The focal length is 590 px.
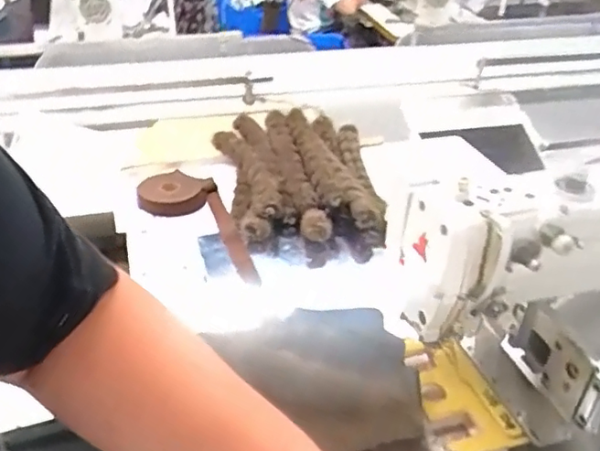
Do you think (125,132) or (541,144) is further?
(541,144)

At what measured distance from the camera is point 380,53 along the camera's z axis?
1.928 metres

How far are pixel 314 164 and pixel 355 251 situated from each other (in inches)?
7.66

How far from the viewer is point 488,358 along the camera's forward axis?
0.790 m

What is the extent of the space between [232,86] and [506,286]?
1.198m

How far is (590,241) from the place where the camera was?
2.085ft

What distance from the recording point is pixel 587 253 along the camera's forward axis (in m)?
0.646

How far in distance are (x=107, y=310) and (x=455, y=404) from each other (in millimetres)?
466

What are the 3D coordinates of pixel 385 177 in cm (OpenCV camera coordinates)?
(20.9, -11.6, 145.7)

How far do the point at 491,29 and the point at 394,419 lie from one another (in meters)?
1.833

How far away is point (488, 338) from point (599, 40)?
149.6 centimetres

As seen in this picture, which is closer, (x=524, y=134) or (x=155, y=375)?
(x=155, y=375)

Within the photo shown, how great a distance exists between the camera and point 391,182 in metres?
1.457

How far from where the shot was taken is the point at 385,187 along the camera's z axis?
1476 millimetres

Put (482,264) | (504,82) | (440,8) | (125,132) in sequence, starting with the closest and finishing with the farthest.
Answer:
(482,264), (125,132), (504,82), (440,8)

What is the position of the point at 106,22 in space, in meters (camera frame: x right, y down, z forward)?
(-0.751, -0.786, 2.289)

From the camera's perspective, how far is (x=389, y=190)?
1478 mm

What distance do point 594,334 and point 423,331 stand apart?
23.1 cm

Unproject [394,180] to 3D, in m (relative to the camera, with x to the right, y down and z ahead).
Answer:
(0.231, -0.109, 1.452)

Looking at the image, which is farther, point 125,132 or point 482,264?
point 125,132

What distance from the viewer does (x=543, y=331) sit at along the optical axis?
72.4cm

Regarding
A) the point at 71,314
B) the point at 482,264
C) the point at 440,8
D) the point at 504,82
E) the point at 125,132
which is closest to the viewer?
the point at 71,314

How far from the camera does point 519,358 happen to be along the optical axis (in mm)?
759
